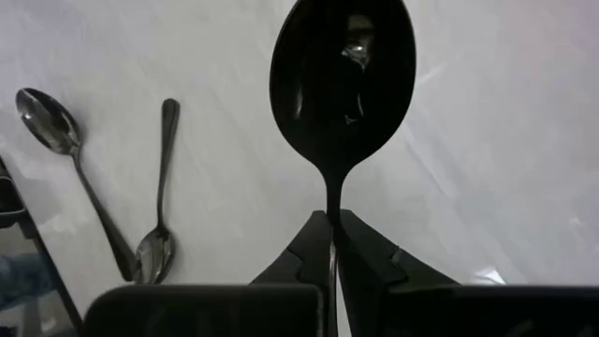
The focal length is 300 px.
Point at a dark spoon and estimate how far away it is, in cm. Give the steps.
Position in the image: (343, 65)
Opposite edges: (275, 118), (402, 118)
Apparent span = 402 - 275 = 127 px
Physical span ≈ 3.7 cm
Distance from the camera = focal length * physical span / apparent span = 300 * 3.7 / 127 = 8.7 cm
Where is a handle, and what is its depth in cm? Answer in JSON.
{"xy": [122, 251], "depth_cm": 28.4}
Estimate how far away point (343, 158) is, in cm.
9.3
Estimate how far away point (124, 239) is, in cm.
28.6
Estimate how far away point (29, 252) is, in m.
0.31
